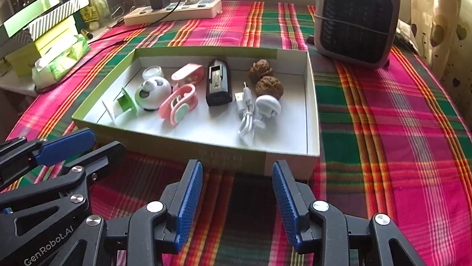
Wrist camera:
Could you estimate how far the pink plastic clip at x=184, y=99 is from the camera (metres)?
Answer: 0.212 metres
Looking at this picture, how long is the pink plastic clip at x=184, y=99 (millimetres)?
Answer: 47 millimetres
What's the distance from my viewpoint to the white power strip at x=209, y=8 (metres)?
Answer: 0.420 metres
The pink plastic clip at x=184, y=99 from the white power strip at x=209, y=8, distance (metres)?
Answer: 0.296 metres
